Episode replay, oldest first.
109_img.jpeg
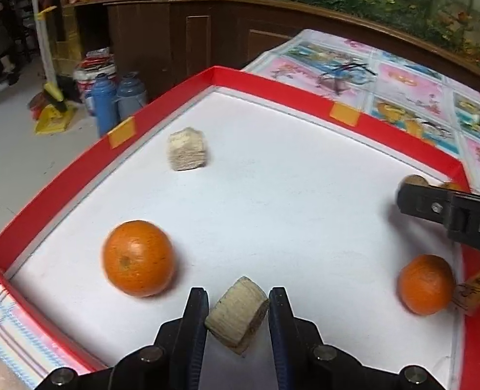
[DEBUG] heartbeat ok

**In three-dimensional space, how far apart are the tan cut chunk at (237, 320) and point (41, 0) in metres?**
About 2.252 meters

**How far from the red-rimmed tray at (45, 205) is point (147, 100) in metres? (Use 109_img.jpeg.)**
About 1.431 meters

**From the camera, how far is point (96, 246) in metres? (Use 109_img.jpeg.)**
About 0.153 meters

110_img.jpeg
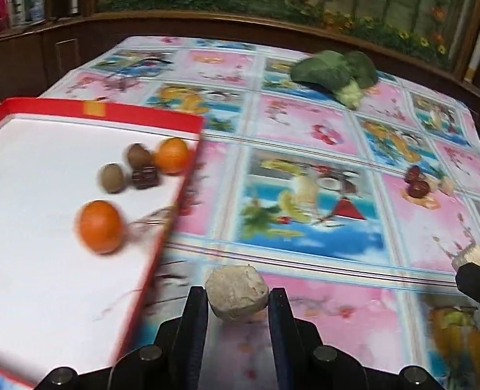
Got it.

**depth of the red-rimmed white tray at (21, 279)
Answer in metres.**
About 0.152 meters

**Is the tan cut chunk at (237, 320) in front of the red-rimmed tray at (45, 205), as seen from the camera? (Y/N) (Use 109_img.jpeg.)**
Y

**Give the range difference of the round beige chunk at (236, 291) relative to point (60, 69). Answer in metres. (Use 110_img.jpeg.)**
About -1.063 meters

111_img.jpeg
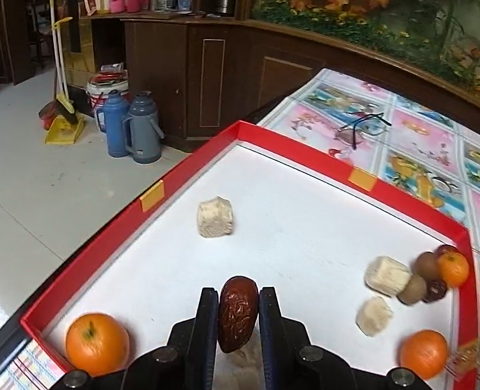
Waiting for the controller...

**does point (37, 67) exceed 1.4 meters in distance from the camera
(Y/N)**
Y

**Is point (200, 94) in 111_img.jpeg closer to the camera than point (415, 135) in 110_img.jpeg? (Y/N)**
N

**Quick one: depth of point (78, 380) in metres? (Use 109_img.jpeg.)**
About 0.061 meters

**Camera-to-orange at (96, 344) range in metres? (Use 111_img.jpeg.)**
About 0.119 meters

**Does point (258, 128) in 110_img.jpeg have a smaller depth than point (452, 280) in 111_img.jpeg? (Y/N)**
N

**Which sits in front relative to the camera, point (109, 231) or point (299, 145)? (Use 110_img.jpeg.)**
Point (109, 231)

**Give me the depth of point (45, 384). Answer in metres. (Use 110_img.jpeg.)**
About 0.056 meters

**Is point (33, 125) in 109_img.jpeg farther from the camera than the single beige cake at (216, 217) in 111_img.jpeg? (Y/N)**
Y

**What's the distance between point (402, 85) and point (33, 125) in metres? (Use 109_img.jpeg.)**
About 2.077 meters

